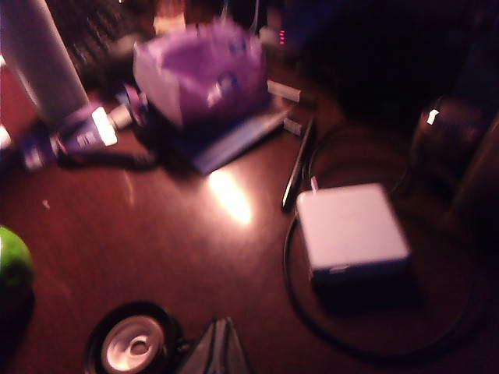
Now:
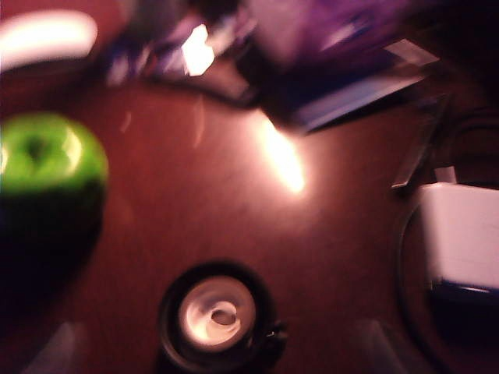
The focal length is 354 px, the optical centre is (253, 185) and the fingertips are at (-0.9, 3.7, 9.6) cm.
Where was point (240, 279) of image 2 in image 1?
[149, 313]
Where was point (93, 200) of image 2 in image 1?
[18, 280]
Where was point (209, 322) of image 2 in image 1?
[129, 355]
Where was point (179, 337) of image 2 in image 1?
[104, 373]
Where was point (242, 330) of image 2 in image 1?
[152, 352]
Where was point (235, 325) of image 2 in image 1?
[148, 351]
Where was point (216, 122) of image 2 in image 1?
[125, 186]
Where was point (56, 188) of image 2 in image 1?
out of view
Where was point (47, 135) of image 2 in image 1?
out of view
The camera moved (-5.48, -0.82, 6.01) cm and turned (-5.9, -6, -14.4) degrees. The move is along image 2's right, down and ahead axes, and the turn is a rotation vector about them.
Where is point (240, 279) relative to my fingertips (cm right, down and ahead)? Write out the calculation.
Same point in image 1: (149, 313)
Lens distortion: small
Corrected for the turn = (149, 313) rotated by (5.9, 6, 14.4) degrees = (168, 247)
Disparity in x = 168 − 240 = -72 px
Pixels from centre = 168 − 253 = -85 px
Depth = (focal length × move right − pixels from centre × move ahead) ÷ disparity = (354 × (-5.48) − (-85) × 6.01) ÷ (-72) = (-1939.92 − (-510.85)) ÷ (-72) = -1429.07 ÷ (-72) = 19.8 cm
Right of the camera = (x − centre x) × depth ÷ focal length = (240 − 253) × 19.8 ÷ 354 = -0.7 cm
Down from the camera = (y − centre y) × depth ÷ focal length = (279 − 185) × 19.8 ÷ 354 = 5.3 cm
From the fingertips = (right, down, depth) − fingertips = (-0.7, 5.3, 19.8) − (-0.9, 3.7, 9.6) = (0.2, 1.6, 10.2) cm
Between the fingers? no
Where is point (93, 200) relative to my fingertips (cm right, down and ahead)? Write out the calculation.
Same point in image 1: (18, 280)
Lens distortion: small
Corrected for the turn = (18, 280) rotated by (5.9, 6, 14.4) degrees = (60, 186)
Disparity in x = 60 − 93 = -33 px
Pixels from centre = 60 − 253 = -193 px
Depth = (focal length × move right − pixels from centre × move ahead) ÷ disparity = (354 × (-5.48) − (-193) × 6.01) ÷ (-33) = (-1939.92 − (-1159.93)) ÷ (-33) = -779.99 ÷ (-33) = 23.6 cm
Right of the camera = (x − centre x) × depth ÷ focal length = (93 − 253) × 23.6 ÷ 354 = -10.7 cm
Down from the camera = (y − centre y) × depth ÷ focal length = (200 − 185) × 23.6 ÷ 354 = 1.0 cm
From the fingertips = (right, down, depth) − fingertips = (-10.7, 1.0, 23.6) − (-0.9, 3.7, 9.6) = (-9.8, -2.7, 14.0) cm
Between the fingers? no
